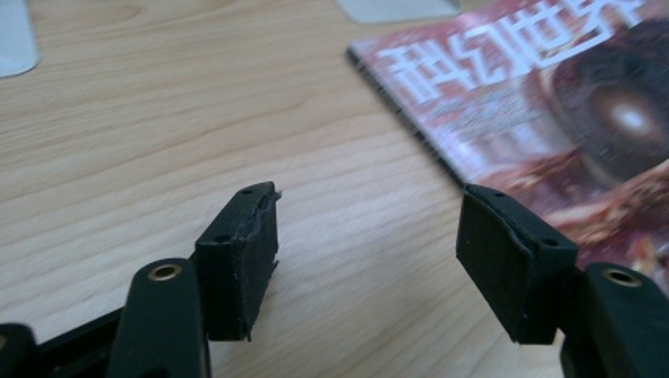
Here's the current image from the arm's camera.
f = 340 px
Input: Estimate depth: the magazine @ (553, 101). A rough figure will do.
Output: 7 in.
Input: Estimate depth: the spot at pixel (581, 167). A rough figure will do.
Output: 6 in.
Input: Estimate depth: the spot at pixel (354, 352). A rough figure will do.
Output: 4 in.
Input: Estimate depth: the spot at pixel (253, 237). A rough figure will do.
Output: 3 in.
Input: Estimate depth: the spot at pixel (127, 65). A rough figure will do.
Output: 6 in.
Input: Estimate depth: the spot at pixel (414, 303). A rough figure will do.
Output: 4 in.
